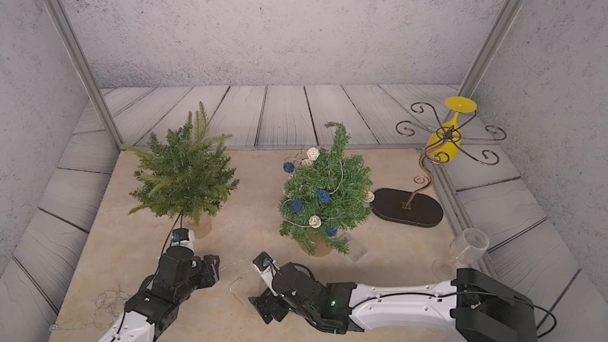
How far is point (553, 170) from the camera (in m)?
0.775
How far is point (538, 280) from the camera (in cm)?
82.7
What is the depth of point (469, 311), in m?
0.440
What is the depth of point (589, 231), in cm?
69.2
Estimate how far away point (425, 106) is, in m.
0.890
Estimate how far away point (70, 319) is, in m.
0.847
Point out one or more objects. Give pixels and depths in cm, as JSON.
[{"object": "small christmas tree wooden base", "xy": [315, 242], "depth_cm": 83.5}, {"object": "left fern tree wooden base", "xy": [187, 172], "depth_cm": 72.2}, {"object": "clear plastic wine glass", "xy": [470, 244], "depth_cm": 77.5}, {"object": "black scroll wire stand", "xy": [448, 139], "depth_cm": 82.2}, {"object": "yellow plastic goblet", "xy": [444, 144], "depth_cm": 84.0}]
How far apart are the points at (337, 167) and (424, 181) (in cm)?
36.1
